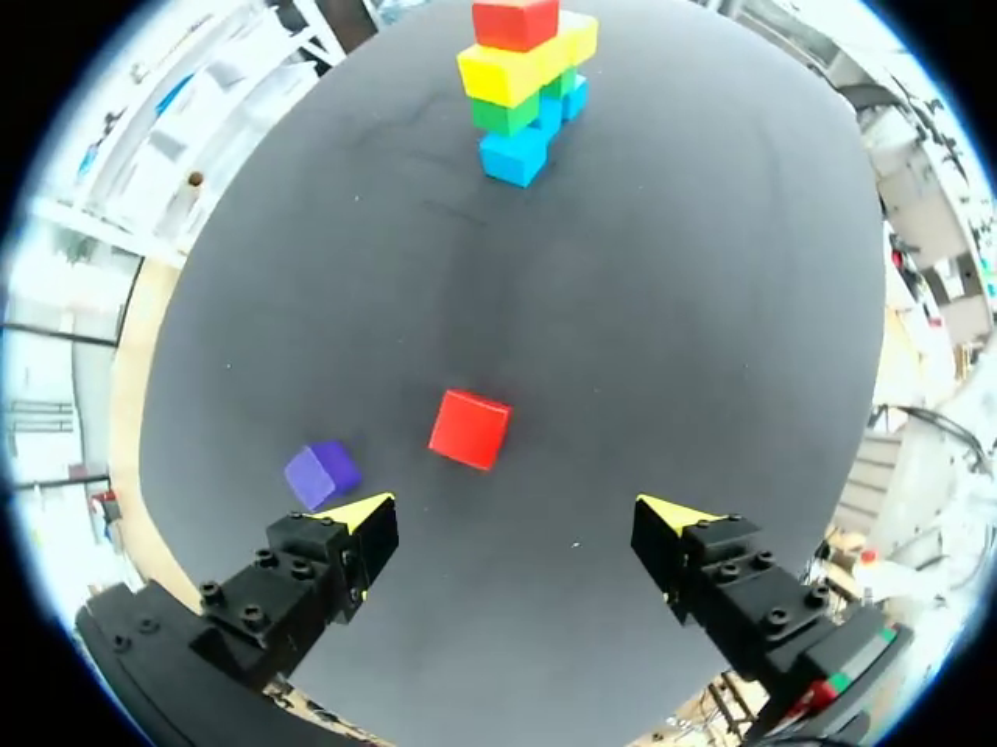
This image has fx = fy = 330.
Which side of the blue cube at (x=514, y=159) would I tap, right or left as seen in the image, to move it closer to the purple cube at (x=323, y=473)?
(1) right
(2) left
1
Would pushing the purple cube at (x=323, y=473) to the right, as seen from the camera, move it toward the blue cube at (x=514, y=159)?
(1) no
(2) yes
2
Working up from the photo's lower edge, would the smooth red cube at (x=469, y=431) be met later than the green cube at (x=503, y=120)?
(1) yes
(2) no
2
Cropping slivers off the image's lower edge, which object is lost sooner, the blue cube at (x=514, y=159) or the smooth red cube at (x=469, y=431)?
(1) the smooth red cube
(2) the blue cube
1
